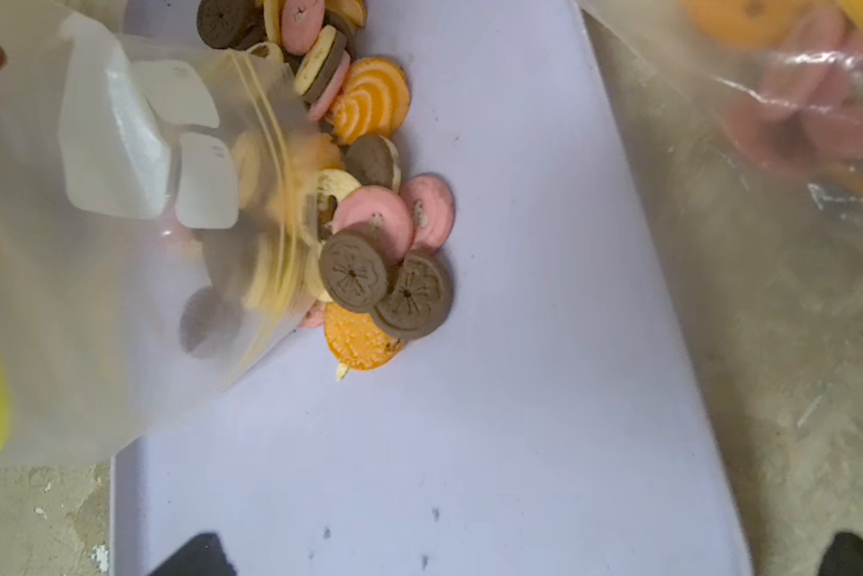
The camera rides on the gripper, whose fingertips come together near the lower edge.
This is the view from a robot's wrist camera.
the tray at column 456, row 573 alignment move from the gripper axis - 0.022 meters to the left / 0.096 meters down
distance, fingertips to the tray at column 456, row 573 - 0.119 meters
